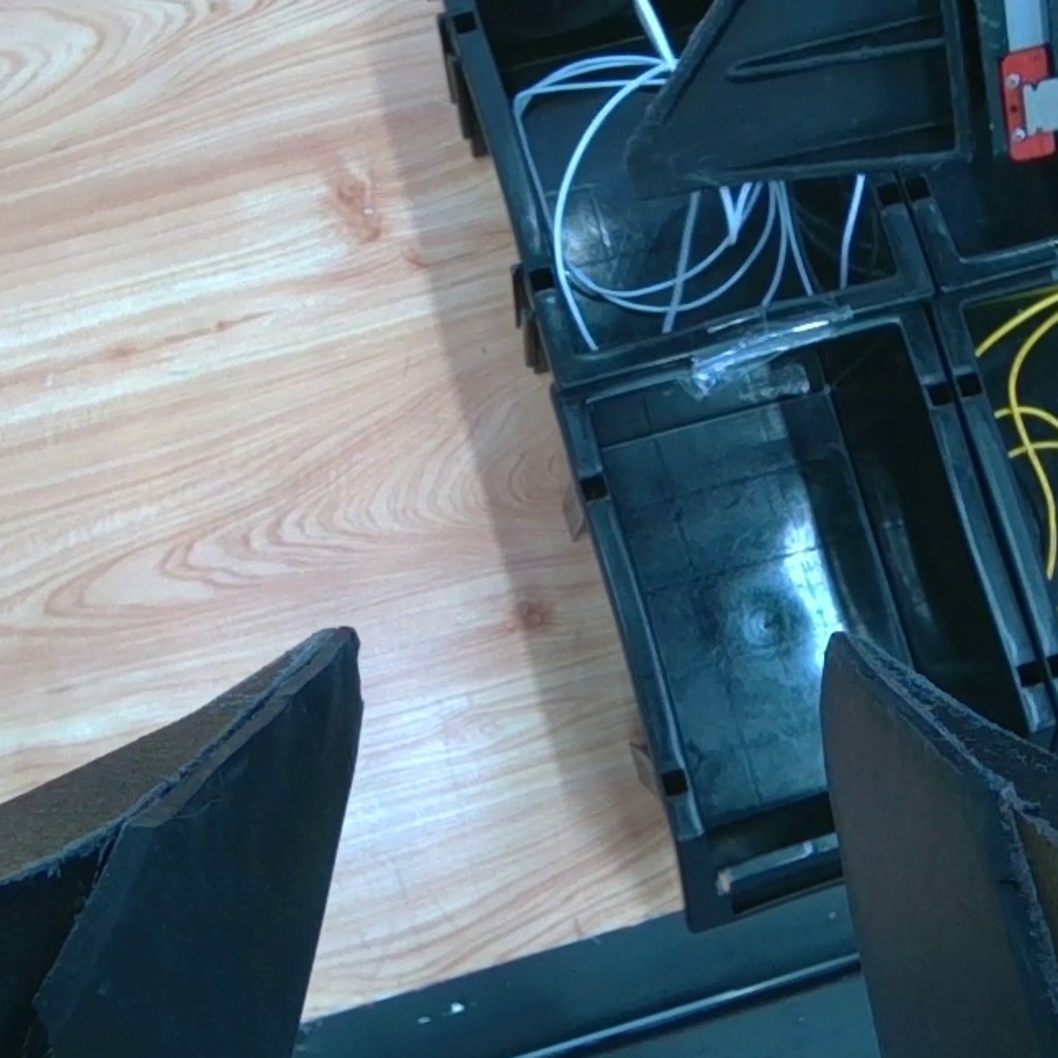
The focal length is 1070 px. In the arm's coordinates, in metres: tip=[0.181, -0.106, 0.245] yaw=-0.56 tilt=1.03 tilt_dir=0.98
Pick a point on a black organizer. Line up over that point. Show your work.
Black organizer: pixel (802, 486)
Going straight down, the gripper lands at: (562, 677)
Error right in the image: about 0.088 m
Error up in the image: about 0.072 m
Image right, in the arm's axes = (cos(yaw), sin(yaw)) = (cos(-0.56), sin(-0.56)) = (0.847, -0.531)
Image up, in the arm's axes = (-sin(yaw), cos(yaw)) = (0.531, 0.847)
Move = error right * image right + error up * image up = 0.088 * (0.847, -0.531) + 0.072 * (0.531, 0.847) = (0.113, 0.014) m
Goal = tip + move = (0.181, -0.106) + (0.113, 0.014) = (0.294, -0.092) m
Length of the move = sqrt(0.113^2 + 0.014^2) = 0.114 m
Already lined up (within 0.02 m)? 0.114 >= 0.02, so no
